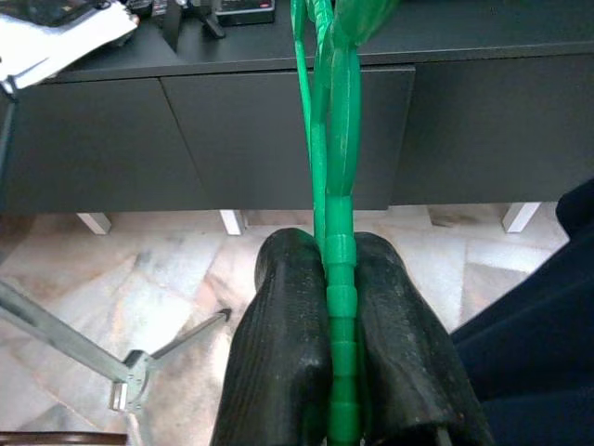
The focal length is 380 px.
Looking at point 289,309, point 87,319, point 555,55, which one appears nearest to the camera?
point 289,309

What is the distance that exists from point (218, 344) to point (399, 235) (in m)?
0.520

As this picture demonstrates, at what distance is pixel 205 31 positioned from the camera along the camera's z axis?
0.587 meters

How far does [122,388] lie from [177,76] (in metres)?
0.446

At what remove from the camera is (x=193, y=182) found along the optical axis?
744mm

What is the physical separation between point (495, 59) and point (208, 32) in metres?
0.423

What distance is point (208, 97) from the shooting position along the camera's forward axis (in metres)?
0.574

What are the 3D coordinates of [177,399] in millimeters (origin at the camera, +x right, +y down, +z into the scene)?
(-253, 370, 788)

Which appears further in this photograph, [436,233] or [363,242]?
[436,233]

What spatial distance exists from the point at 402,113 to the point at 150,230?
0.765m

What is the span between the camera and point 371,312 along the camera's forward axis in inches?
2.48

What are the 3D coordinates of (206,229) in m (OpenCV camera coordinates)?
(-0.253, 0.017, 1.041)

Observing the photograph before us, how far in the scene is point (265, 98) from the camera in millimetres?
570

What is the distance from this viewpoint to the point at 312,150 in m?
0.101

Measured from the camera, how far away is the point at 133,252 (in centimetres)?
101.1

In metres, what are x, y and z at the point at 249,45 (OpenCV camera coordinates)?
(-0.072, -0.262, 0.552)

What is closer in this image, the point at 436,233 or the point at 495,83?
the point at 495,83

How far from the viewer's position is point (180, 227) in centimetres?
105.1

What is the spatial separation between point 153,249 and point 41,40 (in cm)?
57.7

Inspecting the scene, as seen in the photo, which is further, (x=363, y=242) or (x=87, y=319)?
(x=87, y=319)

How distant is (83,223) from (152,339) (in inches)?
17.56

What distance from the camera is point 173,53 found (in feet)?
1.827

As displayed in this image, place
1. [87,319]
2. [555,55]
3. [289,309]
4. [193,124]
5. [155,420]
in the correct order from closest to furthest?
[289,309] → [555,55] → [193,124] → [155,420] → [87,319]
